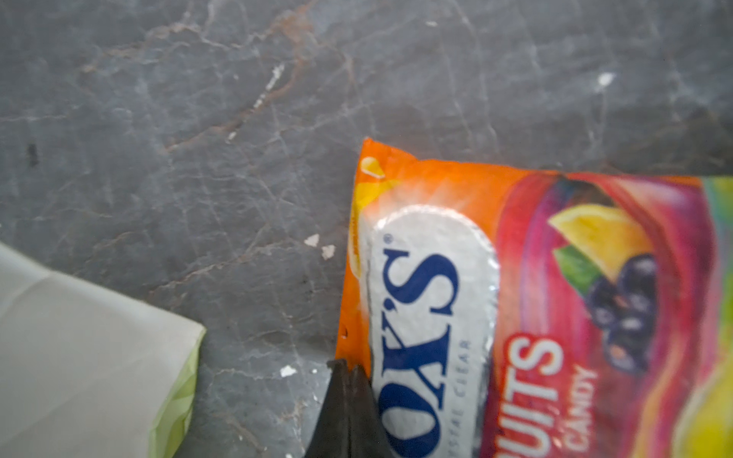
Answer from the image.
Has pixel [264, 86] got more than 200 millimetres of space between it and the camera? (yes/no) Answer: no
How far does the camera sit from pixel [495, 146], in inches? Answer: 3.5 inches
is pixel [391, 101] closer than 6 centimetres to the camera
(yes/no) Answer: no
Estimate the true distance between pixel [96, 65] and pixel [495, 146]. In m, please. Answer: 0.158 metres
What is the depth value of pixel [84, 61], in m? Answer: 0.104 metres
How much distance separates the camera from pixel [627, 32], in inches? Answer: 3.2 inches
